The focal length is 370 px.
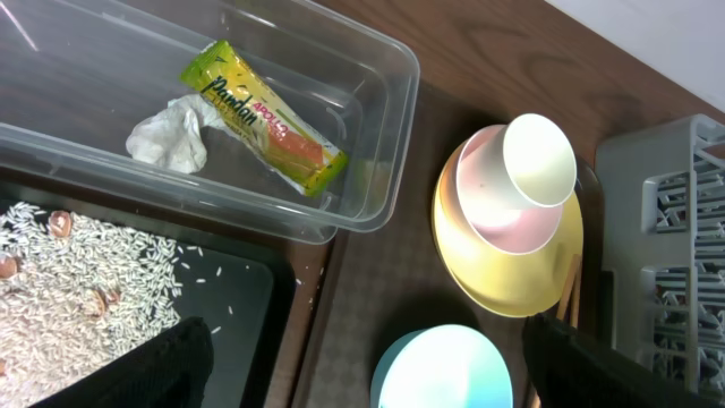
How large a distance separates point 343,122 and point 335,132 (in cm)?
1.2

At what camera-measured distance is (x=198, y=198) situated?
267 millimetres

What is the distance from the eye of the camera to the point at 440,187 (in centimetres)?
34.0

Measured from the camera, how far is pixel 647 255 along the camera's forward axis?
0.37 metres

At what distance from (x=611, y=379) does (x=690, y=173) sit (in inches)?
15.97

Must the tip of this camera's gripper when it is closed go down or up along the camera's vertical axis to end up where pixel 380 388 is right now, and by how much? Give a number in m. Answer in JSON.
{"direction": "down", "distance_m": 0.111}

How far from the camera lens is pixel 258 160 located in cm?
29.7

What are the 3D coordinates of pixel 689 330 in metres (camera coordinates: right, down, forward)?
(0.283, 0.110, 0.319)

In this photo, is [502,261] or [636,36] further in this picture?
[636,36]

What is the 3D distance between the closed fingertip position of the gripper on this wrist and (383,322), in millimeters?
234

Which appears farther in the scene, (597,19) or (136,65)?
(597,19)

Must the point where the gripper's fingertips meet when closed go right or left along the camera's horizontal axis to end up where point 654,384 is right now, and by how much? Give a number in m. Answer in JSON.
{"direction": "right", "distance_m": 0.048}

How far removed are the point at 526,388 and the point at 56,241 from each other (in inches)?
16.30

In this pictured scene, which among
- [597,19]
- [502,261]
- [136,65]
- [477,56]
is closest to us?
[136,65]

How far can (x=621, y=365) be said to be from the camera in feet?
0.21

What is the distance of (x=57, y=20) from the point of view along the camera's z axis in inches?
10.55

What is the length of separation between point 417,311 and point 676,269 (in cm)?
24.9

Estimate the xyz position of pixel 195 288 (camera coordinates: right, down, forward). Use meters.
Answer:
(-0.126, 0.062, 0.271)

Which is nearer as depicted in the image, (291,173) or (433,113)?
(291,173)

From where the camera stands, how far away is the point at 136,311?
0.25 meters

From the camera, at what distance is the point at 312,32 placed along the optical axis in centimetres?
25.8

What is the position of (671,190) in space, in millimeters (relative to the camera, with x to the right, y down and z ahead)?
(310, -14, 370)

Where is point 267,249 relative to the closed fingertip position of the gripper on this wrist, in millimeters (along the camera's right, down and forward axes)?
(-77, 2, 196)

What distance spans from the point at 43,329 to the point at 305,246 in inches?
7.03

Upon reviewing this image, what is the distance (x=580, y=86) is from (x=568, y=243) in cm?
21.1

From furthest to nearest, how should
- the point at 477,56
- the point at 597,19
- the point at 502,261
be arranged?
the point at 597,19
the point at 477,56
the point at 502,261

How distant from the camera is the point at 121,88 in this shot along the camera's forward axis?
10.87 inches
